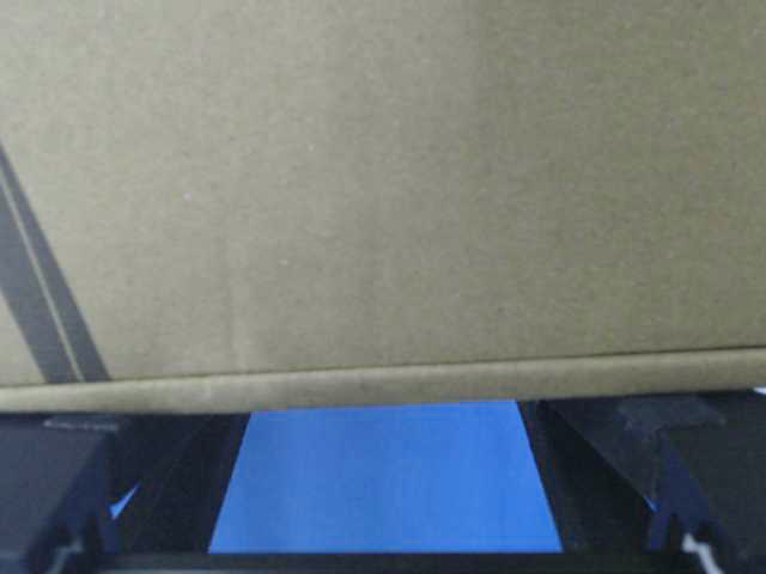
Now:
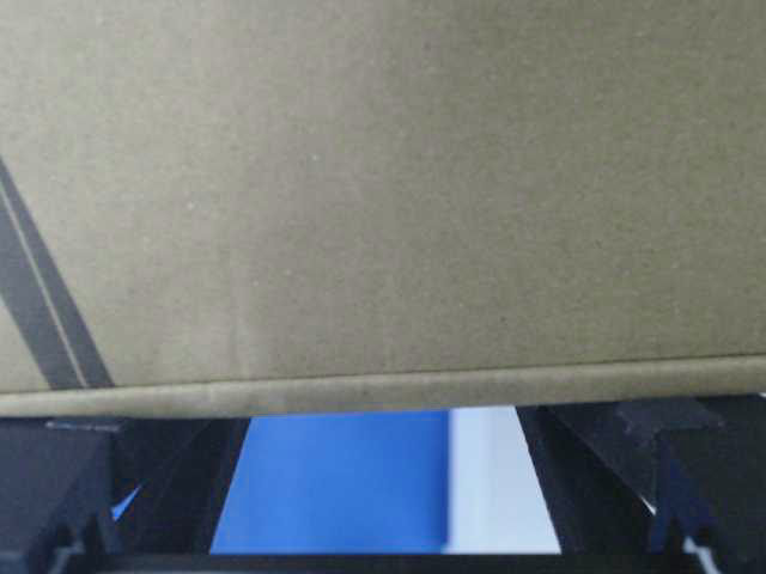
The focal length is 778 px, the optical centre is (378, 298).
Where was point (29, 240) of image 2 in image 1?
moved
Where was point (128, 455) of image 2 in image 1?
on the gripper
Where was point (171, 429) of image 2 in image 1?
on the gripper
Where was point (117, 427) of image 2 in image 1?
on the gripper
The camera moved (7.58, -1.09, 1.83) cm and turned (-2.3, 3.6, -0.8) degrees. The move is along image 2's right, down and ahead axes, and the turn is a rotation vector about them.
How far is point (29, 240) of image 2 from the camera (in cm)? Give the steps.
In image 1: it moved, so can't triangulate
Estimated depth ≈ 8.9 cm
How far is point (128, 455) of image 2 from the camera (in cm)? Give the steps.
In image 1: it moves with the camera, so can't triangulate
Estimated depth ≈ 9.4 cm
